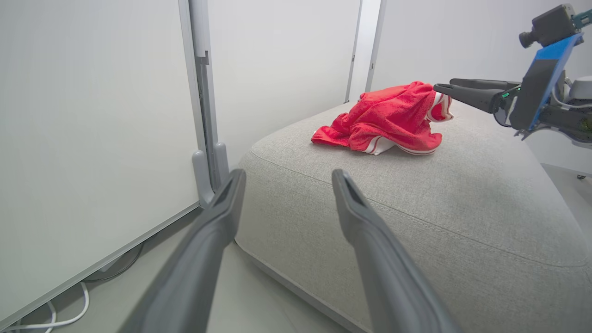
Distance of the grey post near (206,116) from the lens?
about 63.8 cm
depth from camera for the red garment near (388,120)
about 34.1 cm
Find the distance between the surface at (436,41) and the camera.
about 102.0 cm
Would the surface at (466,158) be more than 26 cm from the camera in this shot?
yes
